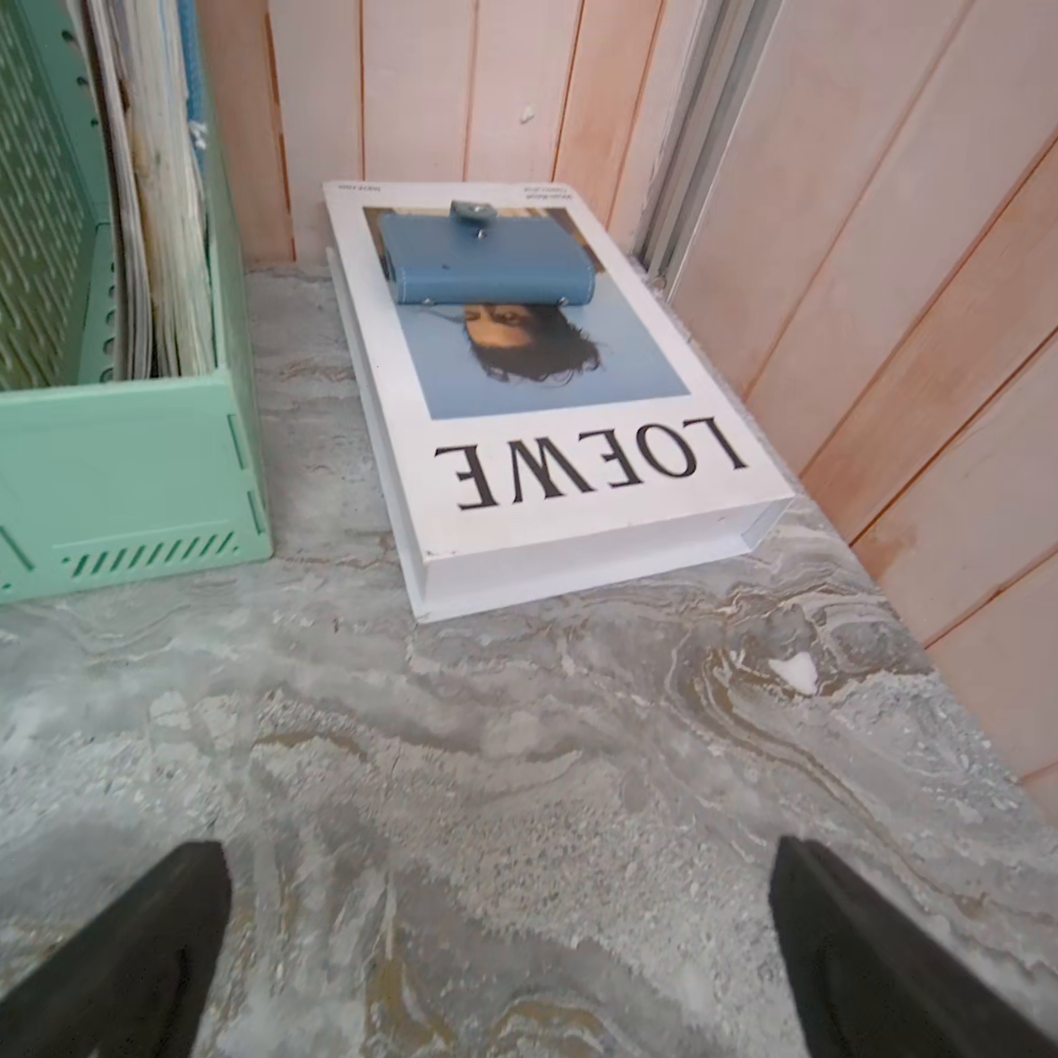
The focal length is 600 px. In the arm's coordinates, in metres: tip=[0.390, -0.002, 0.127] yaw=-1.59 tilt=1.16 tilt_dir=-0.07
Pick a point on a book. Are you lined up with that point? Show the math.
Book: pixel (576, 464)
Where the gripper would land if it went straight down: (466, 967)
Offset right in the image ≈ 0.038 m
Offset up in the image ≈ 0.167 m
Image right, in the arm's axes = (cos(yaw), sin(yaw)) = (cos(-1.59), sin(-1.59)) = (-0.019, -1.000)
Image up, in the arm's axes = (-sin(yaw), cos(yaw)) = (1.000, -0.019)
Move = offset right * image right + offset up * image up = 0.038 * (-0.019, -1.000) + 0.167 * (1.000, -0.019) = (0.166, -0.041) m
Target = tip + move = (0.390, -0.002) + (0.166, -0.041) = (0.556, -0.043) m
Distance to move = sqrt(0.166^2 + (-0.041)^2) = 0.171 m
Lined up (within 0.02 m)? 0.171 >= 0.02, so no
